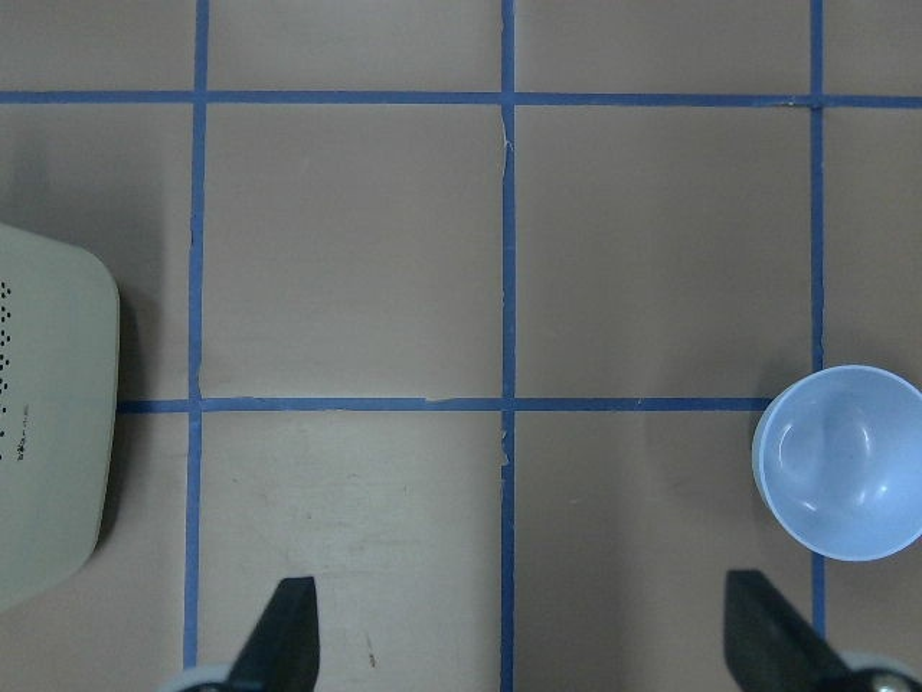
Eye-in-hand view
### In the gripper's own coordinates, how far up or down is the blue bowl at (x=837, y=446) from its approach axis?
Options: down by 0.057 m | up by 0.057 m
down by 0.057 m

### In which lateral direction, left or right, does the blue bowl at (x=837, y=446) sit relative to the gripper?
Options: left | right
right

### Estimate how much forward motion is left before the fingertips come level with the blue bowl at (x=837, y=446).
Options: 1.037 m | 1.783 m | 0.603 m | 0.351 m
0.351 m

